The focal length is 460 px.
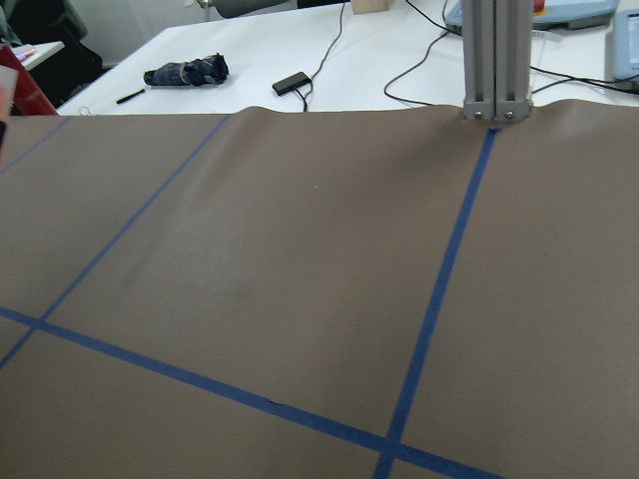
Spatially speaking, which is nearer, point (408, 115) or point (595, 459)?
point (595, 459)

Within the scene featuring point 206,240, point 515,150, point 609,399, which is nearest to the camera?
point 609,399

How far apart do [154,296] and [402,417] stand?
0.964ft

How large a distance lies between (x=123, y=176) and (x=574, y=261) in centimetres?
62.2

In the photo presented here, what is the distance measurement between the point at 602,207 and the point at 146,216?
519 mm

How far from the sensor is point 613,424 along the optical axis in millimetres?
280

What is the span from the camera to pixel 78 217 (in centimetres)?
66.0

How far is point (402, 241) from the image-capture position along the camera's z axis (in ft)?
1.443

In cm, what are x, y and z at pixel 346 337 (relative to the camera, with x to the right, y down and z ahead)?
(2.3, 8.3, 38.1)

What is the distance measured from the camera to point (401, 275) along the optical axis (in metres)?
0.411

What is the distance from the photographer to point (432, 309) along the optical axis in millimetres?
377

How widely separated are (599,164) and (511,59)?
133 millimetres

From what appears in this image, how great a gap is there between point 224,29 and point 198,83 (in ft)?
1.465

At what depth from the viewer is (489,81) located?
0.483m

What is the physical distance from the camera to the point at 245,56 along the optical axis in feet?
4.064

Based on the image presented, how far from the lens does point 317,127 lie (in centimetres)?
64.2

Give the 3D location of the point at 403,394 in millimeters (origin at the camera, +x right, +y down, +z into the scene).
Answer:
(61, 113, 332)

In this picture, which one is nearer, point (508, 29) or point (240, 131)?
point (508, 29)

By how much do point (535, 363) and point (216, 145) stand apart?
1.752 ft

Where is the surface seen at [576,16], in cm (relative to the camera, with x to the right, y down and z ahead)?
(45.0, -38.8, 80.3)

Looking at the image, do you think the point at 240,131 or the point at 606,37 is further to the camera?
the point at 606,37

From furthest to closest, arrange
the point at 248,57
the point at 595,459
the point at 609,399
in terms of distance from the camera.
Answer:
the point at 248,57 → the point at 609,399 → the point at 595,459

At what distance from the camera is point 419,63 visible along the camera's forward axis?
921mm
